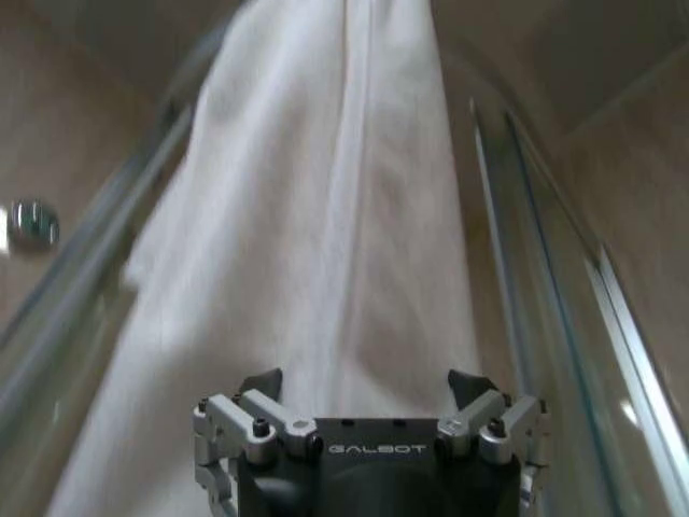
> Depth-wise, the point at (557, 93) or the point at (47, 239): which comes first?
The point at (47, 239).
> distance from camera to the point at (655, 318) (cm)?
71.6 centimeters.
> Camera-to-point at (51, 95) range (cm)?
89.5 centimeters.
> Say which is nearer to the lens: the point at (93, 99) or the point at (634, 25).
The point at (634, 25).
